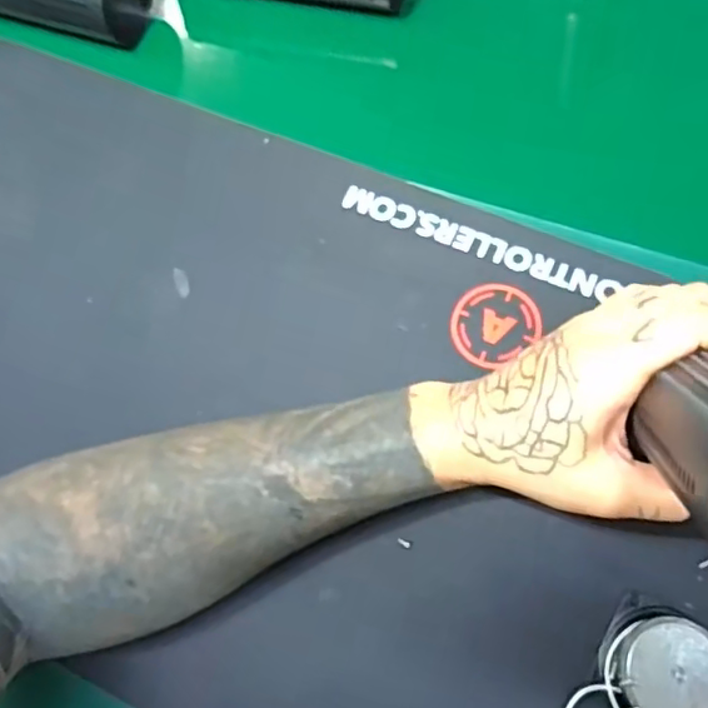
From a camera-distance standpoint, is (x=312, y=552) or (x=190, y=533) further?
(x=312, y=552)

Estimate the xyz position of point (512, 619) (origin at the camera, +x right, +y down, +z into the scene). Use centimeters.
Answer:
(7.4, 12.4, 33.1)

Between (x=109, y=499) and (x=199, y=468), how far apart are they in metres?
0.036

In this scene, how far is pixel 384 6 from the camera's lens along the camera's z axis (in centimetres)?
46.5

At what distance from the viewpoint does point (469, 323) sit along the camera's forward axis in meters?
0.381

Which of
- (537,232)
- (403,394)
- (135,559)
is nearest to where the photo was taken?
(135,559)

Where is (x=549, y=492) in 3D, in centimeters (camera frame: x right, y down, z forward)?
(8.0, 5.6, 28.7)

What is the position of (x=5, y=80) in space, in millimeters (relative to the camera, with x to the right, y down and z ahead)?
(-228, -180, 487)

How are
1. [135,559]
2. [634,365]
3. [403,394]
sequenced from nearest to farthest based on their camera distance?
[634,365], [135,559], [403,394]

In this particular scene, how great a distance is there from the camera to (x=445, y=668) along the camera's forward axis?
33.1cm

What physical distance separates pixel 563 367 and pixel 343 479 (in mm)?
104

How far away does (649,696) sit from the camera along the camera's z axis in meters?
0.285

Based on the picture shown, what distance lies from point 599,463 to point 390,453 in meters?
0.087

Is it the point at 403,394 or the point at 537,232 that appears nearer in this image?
the point at 403,394

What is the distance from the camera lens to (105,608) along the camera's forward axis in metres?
0.304

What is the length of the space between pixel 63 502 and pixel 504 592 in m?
0.198

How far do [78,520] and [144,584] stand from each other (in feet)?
0.122

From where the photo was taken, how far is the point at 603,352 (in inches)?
10.59

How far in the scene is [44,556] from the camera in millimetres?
289

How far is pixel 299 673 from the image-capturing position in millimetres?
337

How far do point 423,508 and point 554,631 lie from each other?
3.22 inches

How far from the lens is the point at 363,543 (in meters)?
0.347
